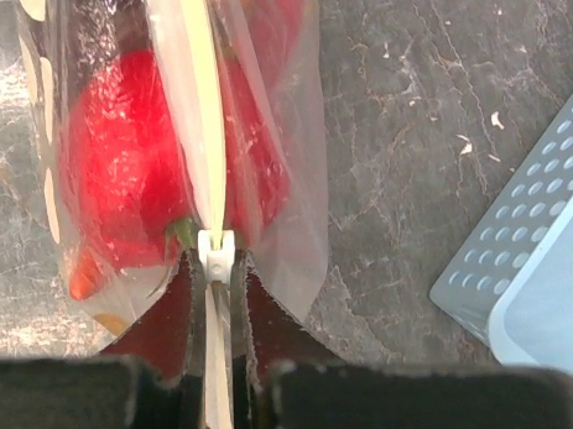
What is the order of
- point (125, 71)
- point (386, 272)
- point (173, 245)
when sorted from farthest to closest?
point (386, 272) > point (173, 245) > point (125, 71)

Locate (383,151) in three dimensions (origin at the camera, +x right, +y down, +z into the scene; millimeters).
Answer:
(55, -37, 317)

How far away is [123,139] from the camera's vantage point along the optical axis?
14.1 centimetres

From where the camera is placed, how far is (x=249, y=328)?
9.0 centimetres

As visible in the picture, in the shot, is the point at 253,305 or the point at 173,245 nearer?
the point at 253,305

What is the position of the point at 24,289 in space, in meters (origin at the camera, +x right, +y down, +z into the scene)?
(-0.144, 0.042, 0.281)

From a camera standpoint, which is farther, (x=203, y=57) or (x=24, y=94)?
(x=24, y=94)

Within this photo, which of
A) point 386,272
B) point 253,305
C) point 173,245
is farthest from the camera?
point 386,272

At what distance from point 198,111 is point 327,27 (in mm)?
210

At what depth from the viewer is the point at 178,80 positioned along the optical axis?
0.121 m

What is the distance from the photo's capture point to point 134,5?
12.5cm

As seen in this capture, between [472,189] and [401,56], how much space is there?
8.8cm

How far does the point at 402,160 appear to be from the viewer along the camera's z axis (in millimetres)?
319

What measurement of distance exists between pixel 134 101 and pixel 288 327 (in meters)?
0.079

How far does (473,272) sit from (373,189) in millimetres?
70

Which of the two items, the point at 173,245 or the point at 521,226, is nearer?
the point at 173,245

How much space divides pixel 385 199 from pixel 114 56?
0.694ft

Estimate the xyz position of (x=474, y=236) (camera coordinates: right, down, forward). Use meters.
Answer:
(0.104, 0.012, 0.313)

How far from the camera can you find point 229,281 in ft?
0.395

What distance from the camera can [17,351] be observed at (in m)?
0.280

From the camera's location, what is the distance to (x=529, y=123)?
1.090ft

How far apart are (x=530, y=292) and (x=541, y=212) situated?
0.264ft

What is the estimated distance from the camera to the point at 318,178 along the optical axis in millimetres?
304
